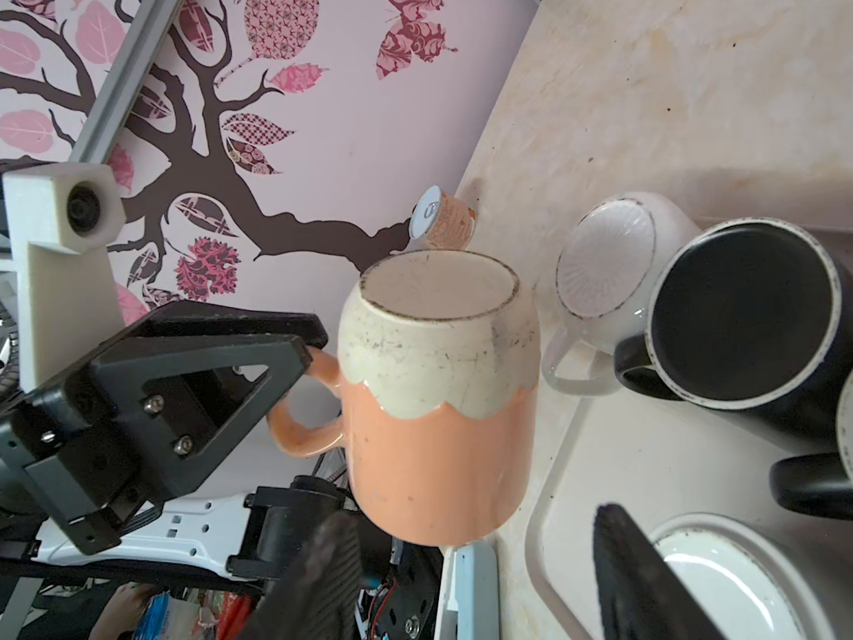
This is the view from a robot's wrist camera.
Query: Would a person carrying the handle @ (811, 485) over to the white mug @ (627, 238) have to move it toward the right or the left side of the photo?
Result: Left
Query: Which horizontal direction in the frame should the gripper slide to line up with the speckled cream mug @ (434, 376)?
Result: Left
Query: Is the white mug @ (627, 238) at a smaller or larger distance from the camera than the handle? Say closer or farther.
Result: Farther
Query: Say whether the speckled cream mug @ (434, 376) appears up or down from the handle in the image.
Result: Up
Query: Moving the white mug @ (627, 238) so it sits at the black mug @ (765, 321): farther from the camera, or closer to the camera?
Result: Closer
